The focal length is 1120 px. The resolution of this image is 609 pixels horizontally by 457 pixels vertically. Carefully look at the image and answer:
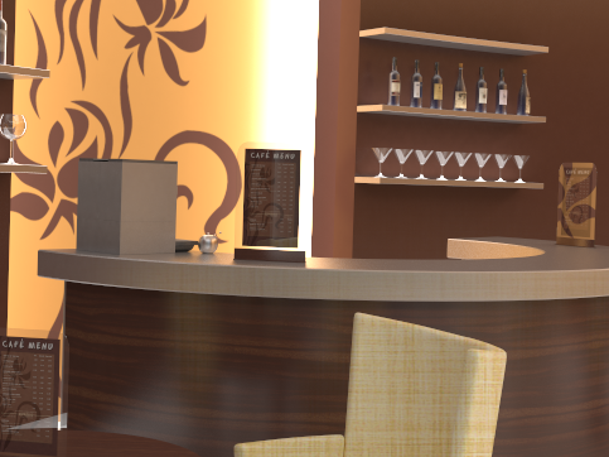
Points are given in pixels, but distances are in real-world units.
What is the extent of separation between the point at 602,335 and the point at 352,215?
274cm

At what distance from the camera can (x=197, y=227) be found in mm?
6860

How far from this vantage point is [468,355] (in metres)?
2.54

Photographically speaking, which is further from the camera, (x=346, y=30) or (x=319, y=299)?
(x=346, y=30)

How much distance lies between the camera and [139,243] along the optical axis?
161 inches

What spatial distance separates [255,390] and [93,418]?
656 millimetres

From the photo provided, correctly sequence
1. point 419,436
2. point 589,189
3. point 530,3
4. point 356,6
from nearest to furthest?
point 419,436 → point 589,189 → point 356,6 → point 530,3

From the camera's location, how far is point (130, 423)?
155 inches

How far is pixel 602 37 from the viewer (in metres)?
7.45

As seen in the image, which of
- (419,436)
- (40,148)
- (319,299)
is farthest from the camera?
(40,148)

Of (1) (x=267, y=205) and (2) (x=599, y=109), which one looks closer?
(1) (x=267, y=205)

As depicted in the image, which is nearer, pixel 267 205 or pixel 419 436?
pixel 419 436

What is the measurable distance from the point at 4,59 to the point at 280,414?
2187 mm

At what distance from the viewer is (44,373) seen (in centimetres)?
270

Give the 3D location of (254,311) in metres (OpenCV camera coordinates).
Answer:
(-0.17, 0.27, 3.75)

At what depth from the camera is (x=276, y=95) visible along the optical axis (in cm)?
721

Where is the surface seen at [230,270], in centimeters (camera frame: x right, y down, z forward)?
(-24, 14, 371)

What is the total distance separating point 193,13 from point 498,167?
2.17m

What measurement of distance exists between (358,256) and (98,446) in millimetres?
3859

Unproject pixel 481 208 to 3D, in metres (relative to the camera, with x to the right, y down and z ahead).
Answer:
(1.14, -0.13, 7.15)

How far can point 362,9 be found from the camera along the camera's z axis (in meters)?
6.62

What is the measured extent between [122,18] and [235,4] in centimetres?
82

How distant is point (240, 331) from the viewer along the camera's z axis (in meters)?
3.76
